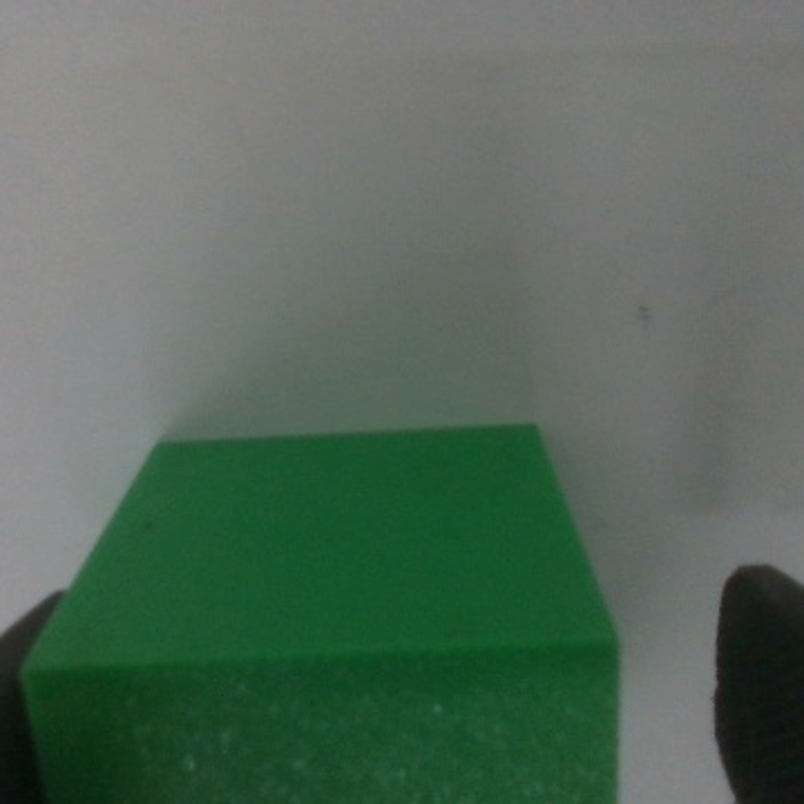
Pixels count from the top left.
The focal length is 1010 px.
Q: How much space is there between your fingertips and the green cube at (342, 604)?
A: 30 mm
